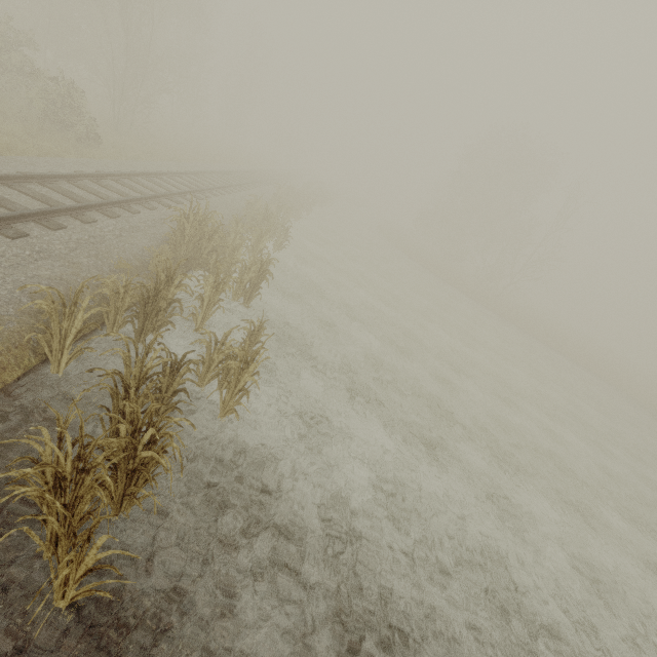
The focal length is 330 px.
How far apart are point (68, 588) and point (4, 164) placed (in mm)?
11222

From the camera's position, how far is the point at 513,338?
2689 cm

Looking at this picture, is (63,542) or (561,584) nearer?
(63,542)

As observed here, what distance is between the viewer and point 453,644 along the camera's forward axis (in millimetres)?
4812

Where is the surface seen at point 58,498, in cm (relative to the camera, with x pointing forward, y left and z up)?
(366, 302, -189)

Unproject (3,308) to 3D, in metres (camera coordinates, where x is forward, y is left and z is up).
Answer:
(5.14, 5.08, 0.31)

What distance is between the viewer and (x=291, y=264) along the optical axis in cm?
1598

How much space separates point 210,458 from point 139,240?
6.63 metres

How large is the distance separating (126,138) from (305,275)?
14419 mm

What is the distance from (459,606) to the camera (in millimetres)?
5355

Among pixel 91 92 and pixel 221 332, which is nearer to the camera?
pixel 221 332

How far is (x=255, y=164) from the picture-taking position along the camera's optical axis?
34.1 meters

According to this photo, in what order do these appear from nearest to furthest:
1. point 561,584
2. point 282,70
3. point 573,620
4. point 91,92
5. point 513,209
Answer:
point 573,620
point 561,584
point 91,92
point 513,209
point 282,70

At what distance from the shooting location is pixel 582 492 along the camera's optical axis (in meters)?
10.7

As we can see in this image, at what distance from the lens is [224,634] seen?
12.1 feet

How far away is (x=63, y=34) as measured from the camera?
71.2 feet

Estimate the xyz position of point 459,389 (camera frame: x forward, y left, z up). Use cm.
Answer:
(1299, -518, -242)

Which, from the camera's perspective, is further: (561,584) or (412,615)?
(561,584)

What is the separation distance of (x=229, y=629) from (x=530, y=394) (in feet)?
56.9

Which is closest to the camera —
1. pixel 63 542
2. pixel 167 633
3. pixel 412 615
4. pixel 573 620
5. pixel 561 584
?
pixel 63 542

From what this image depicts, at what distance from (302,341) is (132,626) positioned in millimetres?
7361

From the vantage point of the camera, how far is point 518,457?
10625 mm
